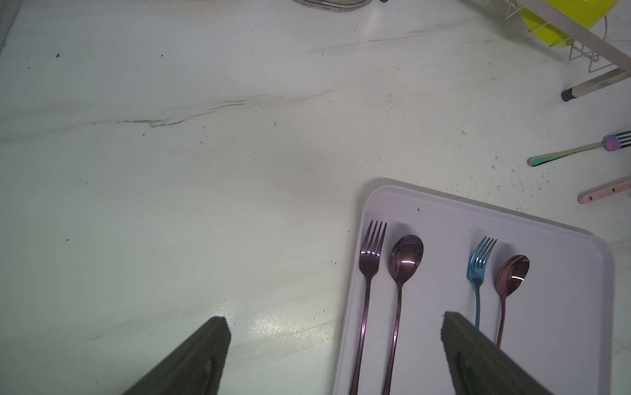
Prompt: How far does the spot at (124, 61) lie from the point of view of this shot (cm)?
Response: 22.1cm

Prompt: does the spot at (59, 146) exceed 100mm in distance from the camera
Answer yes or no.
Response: yes

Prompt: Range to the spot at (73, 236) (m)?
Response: 0.202m

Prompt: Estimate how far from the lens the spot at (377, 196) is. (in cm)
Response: 26.2cm

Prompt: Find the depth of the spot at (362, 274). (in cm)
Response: 24.6cm

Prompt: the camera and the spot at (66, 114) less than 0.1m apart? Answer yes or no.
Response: no

